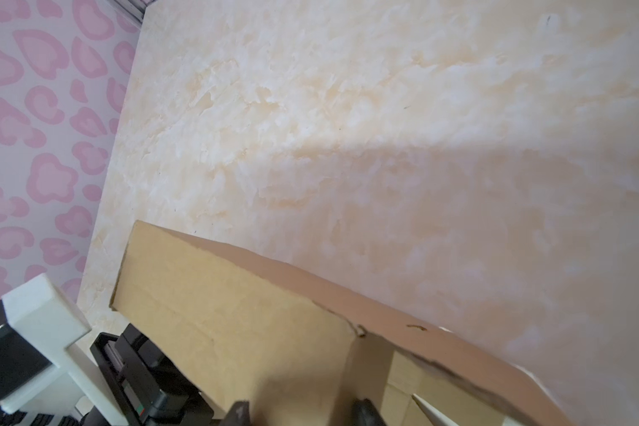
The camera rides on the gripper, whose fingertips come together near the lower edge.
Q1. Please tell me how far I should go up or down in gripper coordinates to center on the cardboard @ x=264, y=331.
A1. 20 millimeters up

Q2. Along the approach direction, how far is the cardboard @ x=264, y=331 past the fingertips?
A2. 16 millimeters

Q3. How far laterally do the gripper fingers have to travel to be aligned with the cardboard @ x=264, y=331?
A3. 11 millimeters left

